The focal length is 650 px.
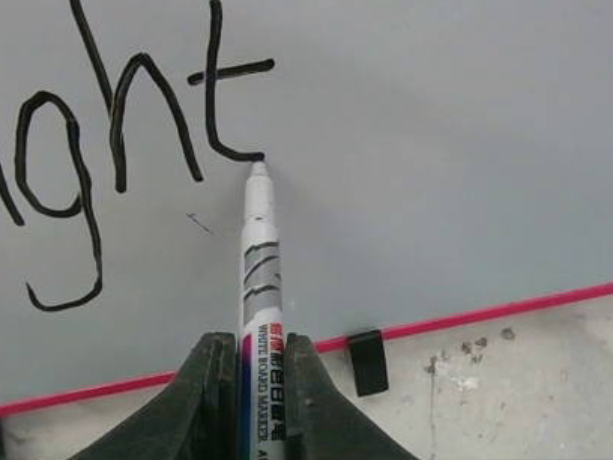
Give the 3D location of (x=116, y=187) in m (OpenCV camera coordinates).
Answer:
(-0.057, -0.013, 0.194)

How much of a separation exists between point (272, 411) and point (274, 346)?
0.064 ft

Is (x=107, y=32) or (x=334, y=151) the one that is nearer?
(x=107, y=32)

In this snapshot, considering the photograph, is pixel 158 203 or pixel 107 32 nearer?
pixel 107 32

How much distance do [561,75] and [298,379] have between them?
0.438ft

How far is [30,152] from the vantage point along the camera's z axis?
7.21 inches

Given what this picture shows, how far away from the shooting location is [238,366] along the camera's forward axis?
0.13 meters

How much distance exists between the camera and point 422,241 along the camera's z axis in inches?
8.84

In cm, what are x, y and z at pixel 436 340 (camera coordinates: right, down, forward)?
(5.5, 4.7, 27.7)

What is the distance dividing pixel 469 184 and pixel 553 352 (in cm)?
10.6

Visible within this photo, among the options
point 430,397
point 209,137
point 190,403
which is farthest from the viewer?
point 430,397

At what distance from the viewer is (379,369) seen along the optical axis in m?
0.25

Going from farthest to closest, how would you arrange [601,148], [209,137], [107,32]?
[601,148], [209,137], [107,32]

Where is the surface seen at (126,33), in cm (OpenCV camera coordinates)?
(-4.6, -5.0, 16.8)

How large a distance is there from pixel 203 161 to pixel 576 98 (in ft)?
0.37

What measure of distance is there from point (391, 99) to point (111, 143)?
0.08 meters

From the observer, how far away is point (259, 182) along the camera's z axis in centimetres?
18.4

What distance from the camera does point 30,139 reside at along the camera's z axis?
18.1 centimetres

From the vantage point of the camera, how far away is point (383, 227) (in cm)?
21.8

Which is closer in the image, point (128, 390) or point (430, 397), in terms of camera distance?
point (128, 390)

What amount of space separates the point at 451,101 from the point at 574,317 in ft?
0.44

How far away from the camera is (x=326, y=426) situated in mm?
89

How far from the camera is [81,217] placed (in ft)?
0.65
